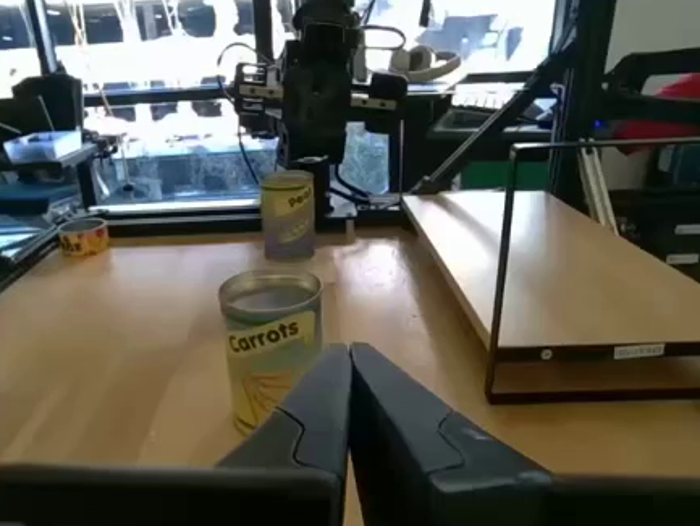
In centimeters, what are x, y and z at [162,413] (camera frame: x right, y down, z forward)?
(-13.7, 10.9, 36.6)

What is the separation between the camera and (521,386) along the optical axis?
0.40 meters

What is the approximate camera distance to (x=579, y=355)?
37.4 cm

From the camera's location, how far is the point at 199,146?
2.21 metres

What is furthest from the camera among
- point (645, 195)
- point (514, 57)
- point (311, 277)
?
point (514, 57)

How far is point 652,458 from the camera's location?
1.096 ft

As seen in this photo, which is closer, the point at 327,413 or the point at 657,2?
the point at 327,413

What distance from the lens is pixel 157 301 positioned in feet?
1.75

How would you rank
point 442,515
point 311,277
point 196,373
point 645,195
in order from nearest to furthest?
point 442,515 → point 311,277 → point 196,373 → point 645,195

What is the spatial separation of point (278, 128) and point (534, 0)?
1.94 metres

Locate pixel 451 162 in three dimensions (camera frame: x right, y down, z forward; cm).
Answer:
(14.1, -14.1, 75.9)

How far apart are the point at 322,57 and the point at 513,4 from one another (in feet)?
6.13

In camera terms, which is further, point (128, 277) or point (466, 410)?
point (128, 277)

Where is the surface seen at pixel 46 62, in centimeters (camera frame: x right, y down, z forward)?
(-116.0, -76.8, 188.9)

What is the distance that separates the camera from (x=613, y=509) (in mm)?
37

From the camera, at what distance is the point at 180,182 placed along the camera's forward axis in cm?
224.6

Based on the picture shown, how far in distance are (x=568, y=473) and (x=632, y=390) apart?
0.11m

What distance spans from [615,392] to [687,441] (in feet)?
0.17

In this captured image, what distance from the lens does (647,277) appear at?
474 millimetres

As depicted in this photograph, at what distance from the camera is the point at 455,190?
817 mm

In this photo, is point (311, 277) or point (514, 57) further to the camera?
point (514, 57)

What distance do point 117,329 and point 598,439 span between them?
1.334 feet

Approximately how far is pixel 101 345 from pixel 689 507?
1.596 ft
